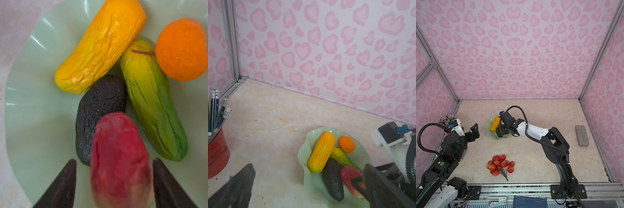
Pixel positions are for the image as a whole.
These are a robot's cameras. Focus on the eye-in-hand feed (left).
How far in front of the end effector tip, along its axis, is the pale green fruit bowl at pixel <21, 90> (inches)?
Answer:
2.9 inches ahead.
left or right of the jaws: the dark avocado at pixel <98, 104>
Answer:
Left, I think.
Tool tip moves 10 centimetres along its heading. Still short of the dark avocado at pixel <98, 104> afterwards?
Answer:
no
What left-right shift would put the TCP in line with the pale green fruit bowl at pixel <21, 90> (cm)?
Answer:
From here, 9.6 centimetres left.
